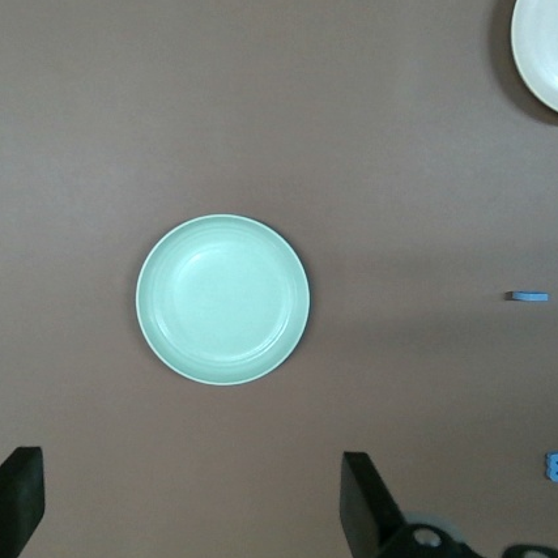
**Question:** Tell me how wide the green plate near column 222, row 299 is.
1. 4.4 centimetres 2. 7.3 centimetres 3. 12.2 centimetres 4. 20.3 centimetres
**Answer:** 4. 20.3 centimetres

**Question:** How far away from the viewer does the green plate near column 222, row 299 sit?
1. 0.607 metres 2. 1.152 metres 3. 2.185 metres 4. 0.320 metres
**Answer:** 1. 0.607 metres

